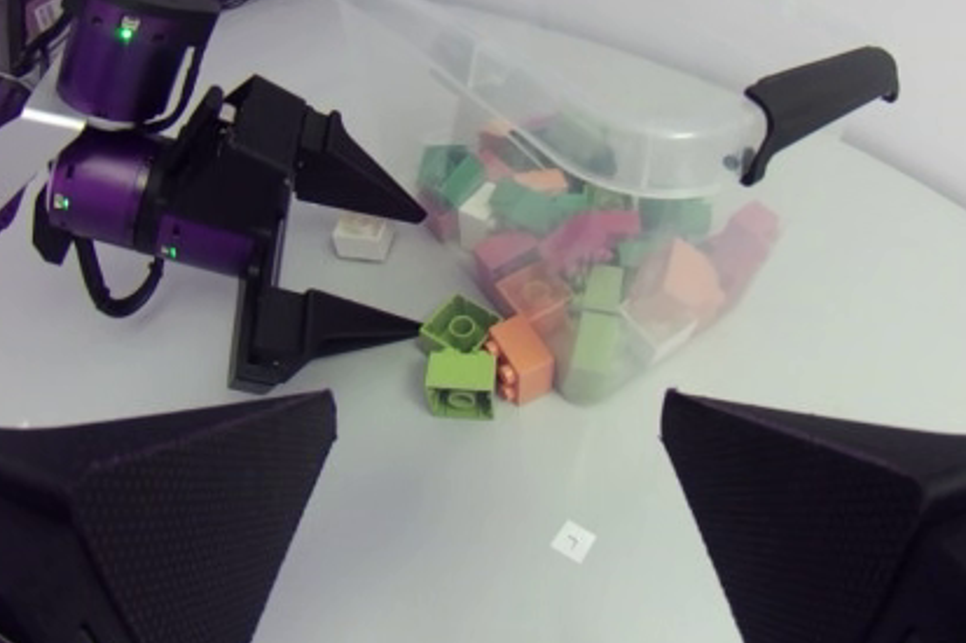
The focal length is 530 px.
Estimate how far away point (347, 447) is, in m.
0.246
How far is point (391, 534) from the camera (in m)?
0.216
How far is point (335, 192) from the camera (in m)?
0.291
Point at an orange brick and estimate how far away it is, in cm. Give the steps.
Position in the image: (522, 356)
Edge pixels: (512, 315), (530, 400)
Size in the image = √((530 - 512)² + (400 - 315)²) = 87 px
True size ≈ 4.3 cm
Depth = focal length × true size / size in the image = 530 × 4.3 / 87 = 26.2 cm
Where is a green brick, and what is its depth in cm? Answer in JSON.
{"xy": [461, 326], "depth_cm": 27.5}
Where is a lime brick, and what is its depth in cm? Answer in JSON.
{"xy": [461, 382], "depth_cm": 24.0}
